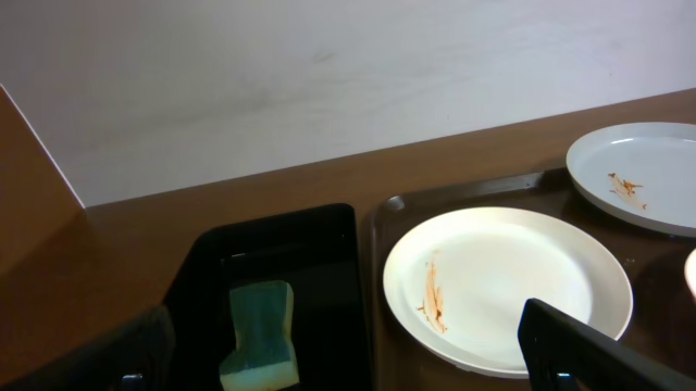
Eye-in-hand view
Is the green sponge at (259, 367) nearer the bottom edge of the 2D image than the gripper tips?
yep
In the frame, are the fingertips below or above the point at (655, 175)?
below
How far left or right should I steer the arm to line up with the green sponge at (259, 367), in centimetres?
left by 6.4 cm
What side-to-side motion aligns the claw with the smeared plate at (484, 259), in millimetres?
right by 130 mm
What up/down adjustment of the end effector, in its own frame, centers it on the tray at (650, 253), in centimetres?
down by 10.7 cm
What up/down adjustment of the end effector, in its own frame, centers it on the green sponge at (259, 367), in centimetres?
down by 14.8 cm
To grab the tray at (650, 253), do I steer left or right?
right
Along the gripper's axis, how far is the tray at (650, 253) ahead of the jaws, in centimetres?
18.2 cm
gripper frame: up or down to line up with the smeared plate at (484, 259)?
down
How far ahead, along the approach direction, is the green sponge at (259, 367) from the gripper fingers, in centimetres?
10.0 cm
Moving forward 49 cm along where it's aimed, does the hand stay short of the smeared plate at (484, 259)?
nope
